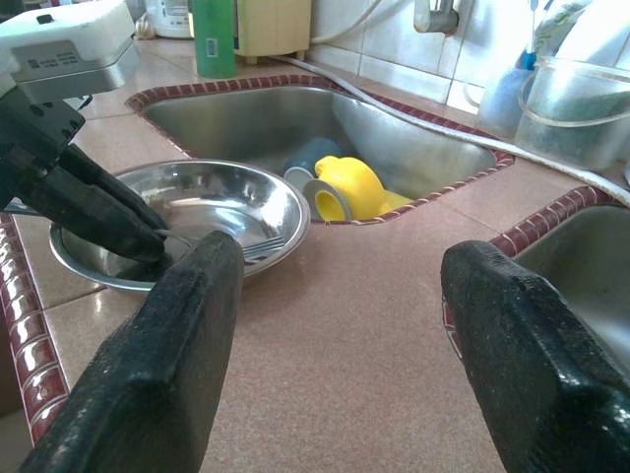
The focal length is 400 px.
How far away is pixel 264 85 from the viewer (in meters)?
0.648

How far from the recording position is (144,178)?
27.2 cm

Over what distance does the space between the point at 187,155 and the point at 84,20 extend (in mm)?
230

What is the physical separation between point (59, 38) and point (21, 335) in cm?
13.4

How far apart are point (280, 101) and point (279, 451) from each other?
60.1 cm

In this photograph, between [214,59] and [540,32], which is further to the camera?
[214,59]

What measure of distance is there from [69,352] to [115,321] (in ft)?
0.077

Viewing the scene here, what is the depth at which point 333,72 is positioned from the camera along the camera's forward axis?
72.3 cm

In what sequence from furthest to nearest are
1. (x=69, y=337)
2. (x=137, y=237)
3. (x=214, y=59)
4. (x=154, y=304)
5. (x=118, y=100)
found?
(x=214, y=59), (x=118, y=100), (x=137, y=237), (x=69, y=337), (x=154, y=304)

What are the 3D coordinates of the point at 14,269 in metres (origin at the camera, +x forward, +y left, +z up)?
(0.222, 0.170, -0.023)

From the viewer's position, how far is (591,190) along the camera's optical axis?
0.382 metres

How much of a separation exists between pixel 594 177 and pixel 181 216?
380 millimetres

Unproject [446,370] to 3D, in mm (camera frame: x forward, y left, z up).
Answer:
(185, -62, -66)

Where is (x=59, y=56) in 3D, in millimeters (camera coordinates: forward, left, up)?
(151, 98, 66)

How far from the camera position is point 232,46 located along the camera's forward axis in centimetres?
61.8

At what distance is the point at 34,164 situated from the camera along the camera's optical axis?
17.6 cm

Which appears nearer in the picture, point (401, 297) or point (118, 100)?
point (401, 297)

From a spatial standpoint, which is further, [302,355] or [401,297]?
[401,297]

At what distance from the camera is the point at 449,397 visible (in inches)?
6.80

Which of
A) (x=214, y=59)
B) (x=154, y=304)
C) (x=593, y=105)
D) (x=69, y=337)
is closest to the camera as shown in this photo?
(x=154, y=304)

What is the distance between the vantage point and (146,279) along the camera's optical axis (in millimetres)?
224

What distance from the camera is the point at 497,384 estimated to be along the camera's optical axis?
0.073 m

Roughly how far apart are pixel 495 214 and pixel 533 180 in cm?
9.8
